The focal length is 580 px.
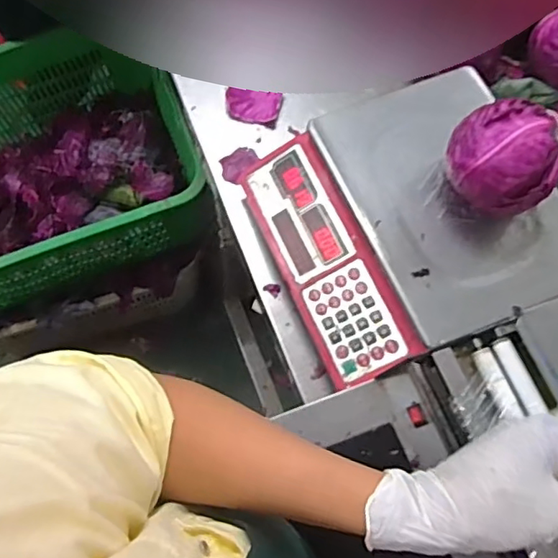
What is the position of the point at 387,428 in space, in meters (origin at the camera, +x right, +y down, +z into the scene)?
(0.101, 0.142, 0.556)

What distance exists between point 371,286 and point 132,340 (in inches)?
36.06

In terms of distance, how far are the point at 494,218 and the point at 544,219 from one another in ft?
0.166

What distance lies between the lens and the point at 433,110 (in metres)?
0.690

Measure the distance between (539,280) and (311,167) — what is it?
10.59 inches

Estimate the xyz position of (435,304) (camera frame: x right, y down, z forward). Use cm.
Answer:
(15.6, 2.6, 60.1)

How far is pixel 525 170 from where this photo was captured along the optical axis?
0.561 meters

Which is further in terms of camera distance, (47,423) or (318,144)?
(318,144)

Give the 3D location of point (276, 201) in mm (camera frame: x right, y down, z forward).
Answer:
(-5, -91, 690)

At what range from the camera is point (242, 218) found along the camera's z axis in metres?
0.729

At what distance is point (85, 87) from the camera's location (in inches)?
46.49

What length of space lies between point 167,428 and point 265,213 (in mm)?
383

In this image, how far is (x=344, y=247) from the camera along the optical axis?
0.652 metres

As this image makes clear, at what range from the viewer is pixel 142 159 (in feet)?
3.789

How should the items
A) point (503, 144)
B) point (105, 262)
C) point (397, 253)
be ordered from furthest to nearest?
point (105, 262) > point (397, 253) > point (503, 144)

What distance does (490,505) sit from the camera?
32.2 centimetres

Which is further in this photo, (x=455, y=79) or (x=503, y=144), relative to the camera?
(x=455, y=79)

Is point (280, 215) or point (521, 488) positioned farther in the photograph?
point (280, 215)

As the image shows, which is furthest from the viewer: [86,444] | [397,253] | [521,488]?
[397,253]

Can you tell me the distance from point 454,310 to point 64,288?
807 mm

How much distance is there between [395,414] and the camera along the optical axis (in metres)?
0.563

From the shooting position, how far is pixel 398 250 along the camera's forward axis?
622 millimetres

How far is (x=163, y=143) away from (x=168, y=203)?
0.279 m
